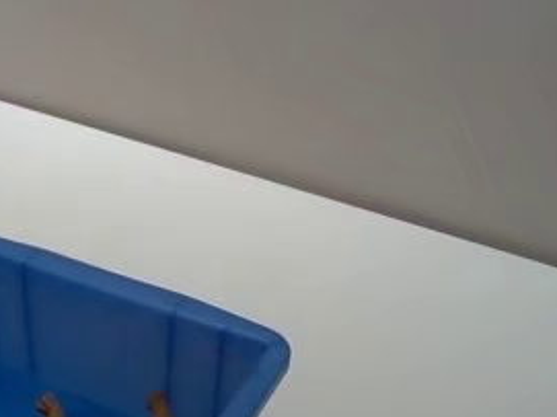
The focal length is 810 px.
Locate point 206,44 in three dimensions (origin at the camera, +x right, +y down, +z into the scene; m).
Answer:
(-0.052, -0.114, 0.579)

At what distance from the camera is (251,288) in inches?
18.65

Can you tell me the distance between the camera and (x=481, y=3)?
0.496 meters

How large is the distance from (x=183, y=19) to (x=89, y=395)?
305 mm

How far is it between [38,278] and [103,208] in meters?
0.190

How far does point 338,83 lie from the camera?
1.808ft

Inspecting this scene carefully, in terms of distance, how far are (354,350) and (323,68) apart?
20.3 cm

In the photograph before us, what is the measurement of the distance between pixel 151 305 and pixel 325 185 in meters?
0.275

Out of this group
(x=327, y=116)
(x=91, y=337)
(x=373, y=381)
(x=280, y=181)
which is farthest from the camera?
(x=280, y=181)

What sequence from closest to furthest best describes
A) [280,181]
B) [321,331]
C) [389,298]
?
[321,331]
[389,298]
[280,181]

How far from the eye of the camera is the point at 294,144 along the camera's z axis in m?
0.583

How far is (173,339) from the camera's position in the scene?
1.096 ft

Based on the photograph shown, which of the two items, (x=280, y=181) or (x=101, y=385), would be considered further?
(x=280, y=181)

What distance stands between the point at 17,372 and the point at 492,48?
0.329 m

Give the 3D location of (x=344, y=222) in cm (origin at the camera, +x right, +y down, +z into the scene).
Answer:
(4.3, 1.0, 55.3)

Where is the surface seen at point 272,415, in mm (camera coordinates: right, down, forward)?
(-3, 100, 384)

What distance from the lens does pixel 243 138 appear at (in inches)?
23.55

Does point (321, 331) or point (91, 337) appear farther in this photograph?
point (321, 331)

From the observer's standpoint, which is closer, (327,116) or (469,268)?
(469,268)

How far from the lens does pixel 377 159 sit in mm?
562

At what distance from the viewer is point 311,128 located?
573 millimetres

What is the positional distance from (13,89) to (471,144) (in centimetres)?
37.1

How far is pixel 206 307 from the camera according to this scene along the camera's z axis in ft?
1.091
